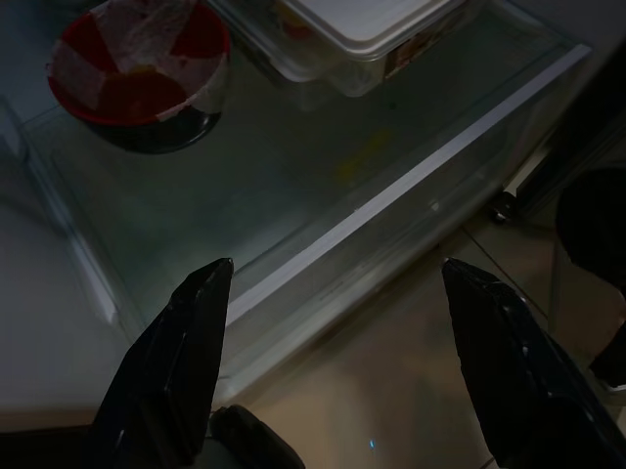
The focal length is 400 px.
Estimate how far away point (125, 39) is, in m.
0.28
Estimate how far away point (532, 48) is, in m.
0.35
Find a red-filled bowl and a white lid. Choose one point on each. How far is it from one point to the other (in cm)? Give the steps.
Red-filled bowl: pixel (147, 87), depth ≈ 28.6 cm
White lid: pixel (366, 28), depth ≈ 20.9 cm
Gap across the image ≈ 14.9 cm
Depth gap = 28.6 − 20.9 = 7.7 cm
Straight-line distance = √(gap across the image² + depth gap²) = √(14.9² + 7.7²) = 16.8 cm
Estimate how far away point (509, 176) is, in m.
0.53
